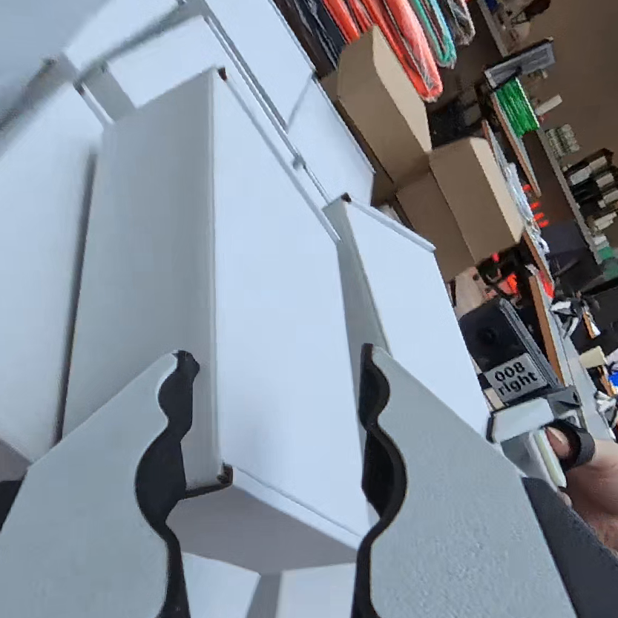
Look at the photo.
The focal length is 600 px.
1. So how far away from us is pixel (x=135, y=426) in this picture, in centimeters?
Its depth is about 10.2 centimeters.
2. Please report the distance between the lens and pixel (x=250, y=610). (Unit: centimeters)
Estimated at 30.1 centimeters.
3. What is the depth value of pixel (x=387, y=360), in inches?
Approximately 5.0 inches.
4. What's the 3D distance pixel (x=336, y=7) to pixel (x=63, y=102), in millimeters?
I'd say 1043 millimeters.
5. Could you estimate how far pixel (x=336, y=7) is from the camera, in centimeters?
Close to 118.1 centimeters.
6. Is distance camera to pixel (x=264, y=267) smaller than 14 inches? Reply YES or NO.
YES
